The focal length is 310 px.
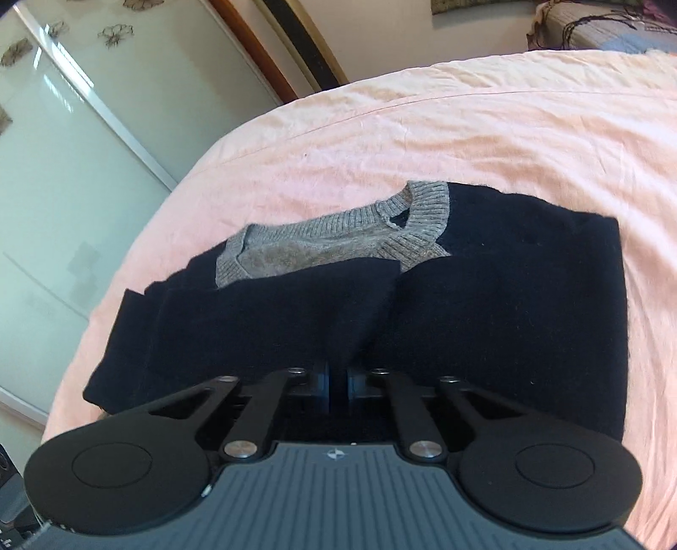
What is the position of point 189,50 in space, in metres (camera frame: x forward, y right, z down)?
(0.854, -0.559, -0.887)

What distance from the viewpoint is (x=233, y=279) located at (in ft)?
0.880

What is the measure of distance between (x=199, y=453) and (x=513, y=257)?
0.536 ft

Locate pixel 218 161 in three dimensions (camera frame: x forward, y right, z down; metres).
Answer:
(0.526, -0.219, -0.227)

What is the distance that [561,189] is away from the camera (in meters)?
0.164

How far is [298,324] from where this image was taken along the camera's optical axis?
0.166 meters

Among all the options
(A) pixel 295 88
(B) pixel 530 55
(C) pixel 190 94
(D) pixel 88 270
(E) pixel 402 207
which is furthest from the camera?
(A) pixel 295 88

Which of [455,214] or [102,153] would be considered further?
[102,153]

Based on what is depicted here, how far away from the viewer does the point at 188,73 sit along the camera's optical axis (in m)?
0.867

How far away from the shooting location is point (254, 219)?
32.3cm

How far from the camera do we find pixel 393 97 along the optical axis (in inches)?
13.88

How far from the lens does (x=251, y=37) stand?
3.414 ft

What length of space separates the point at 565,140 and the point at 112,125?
99.1cm

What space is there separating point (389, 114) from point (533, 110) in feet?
0.544

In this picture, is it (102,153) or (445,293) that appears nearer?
(445,293)

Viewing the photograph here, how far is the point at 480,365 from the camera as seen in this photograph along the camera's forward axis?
115 mm

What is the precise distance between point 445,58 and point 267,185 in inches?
41.96

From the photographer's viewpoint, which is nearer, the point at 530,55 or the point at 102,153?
the point at 530,55

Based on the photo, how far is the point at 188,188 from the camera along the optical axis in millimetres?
519

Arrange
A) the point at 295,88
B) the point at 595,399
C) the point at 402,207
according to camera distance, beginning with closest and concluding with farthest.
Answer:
the point at 595,399 → the point at 402,207 → the point at 295,88

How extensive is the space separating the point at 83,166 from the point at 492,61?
3.034 ft

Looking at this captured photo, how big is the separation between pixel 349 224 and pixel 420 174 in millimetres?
73

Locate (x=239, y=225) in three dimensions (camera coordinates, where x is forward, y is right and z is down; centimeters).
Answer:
(33.1, -10.7, -6.4)
